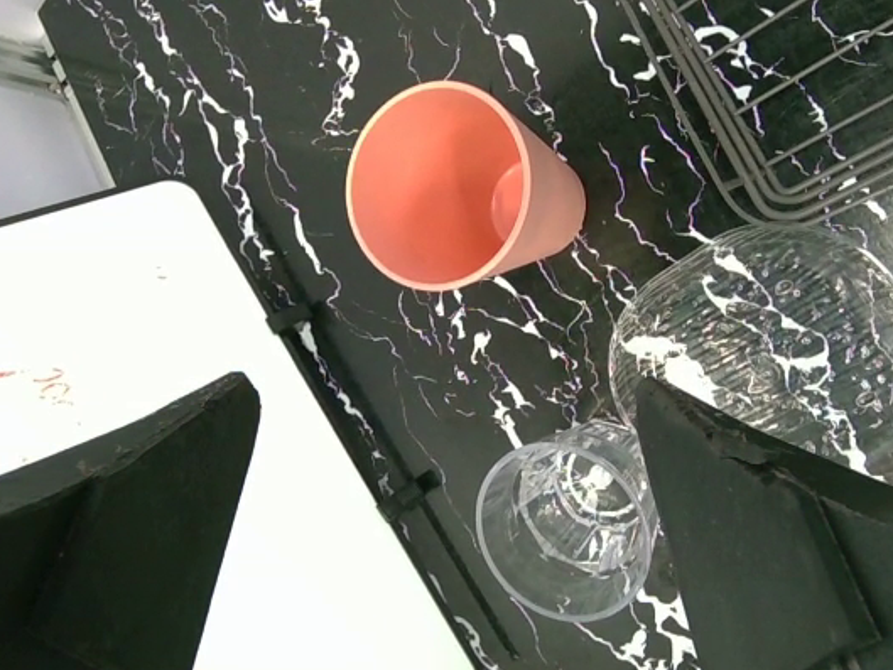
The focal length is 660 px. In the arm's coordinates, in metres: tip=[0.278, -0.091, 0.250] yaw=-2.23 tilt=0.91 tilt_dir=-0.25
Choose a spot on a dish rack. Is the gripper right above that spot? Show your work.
Dish rack: pixel (816, 39)
Spot straight below the gripper: (648, 316)
Offset right in the picture ≈ 0.078 m
Offset up in the picture ≈ 0.140 m
Picture right, in the arm's axes = (cos(yaw), sin(yaw)) = (cos(-2.23), sin(-2.23)) = (-0.612, -0.790)
Picture up, in the arm's axes = (-sin(yaw), cos(yaw)) = (0.790, -0.612)
Move = offset right × picture right + offset up × picture up = 0.078 × (-0.612, -0.790) + 0.140 × (0.790, -0.612) = (0.063, -0.147) m
Target = tip + move = (0.278, -0.091) + (0.063, -0.147) = (0.341, -0.238) m
Length of the move = √(0.063² + (-0.147)²) = 0.160 m
Lined up (within 0.02 m)? 0.160 ≥ 0.02, so no
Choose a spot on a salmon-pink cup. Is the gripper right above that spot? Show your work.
Salmon-pink cup: pixel (460, 199)
Spot straight below the gripper: (648, 316)
Offset right in the picture ≈ -0.100 m
Offset up in the picture ≈ 0.063 m
Picture right, in the arm's axes = (cos(yaw), sin(yaw)) = (cos(-2.23), sin(-2.23)) = (-0.612, -0.790)
Picture up, in the arm's axes = (-sin(yaw), cos(yaw)) = (0.790, -0.612)
Move = offset right × picture right + offset up × picture up = -0.100 × (-0.612, -0.790) + 0.063 × (0.790, -0.612) = (0.111, 0.040) m
Target = tip + move = (0.278, -0.091) + (0.111, 0.040) = (0.389, -0.051) m
Length of the move = √(0.111² + 0.040²) = 0.118 m
Lined up (within 0.02 m)? 0.118 ≥ 0.02, so no
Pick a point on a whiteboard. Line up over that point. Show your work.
Whiteboard: pixel (73, 319)
Spot straight below the gripper: (648, 316)
Offset right in the picture ≈ -0.327 m
Offset up in the picture ≈ -0.012 m
Picture right, in the arm's axes = (cos(yaw), sin(yaw)) = (cos(-2.23), sin(-2.23)) = (-0.612, -0.790)
Picture up, in the arm's axes = (-sin(yaw), cos(yaw)) = (0.790, -0.612)
Move = offset right × picture right + offset up × picture up = -0.327 × (-0.612, -0.790) + (-0.012) × (0.790, -0.612) = (0.191, 0.266) m
Target = tip + move = (0.278, -0.091) + (0.191, 0.266) = (0.469, 0.175) m
Length of the move = √(0.191² + 0.266²) = 0.327 m
Lined up to begin with (within 0.02 m)? 0.327 ≥ 0.02, so no
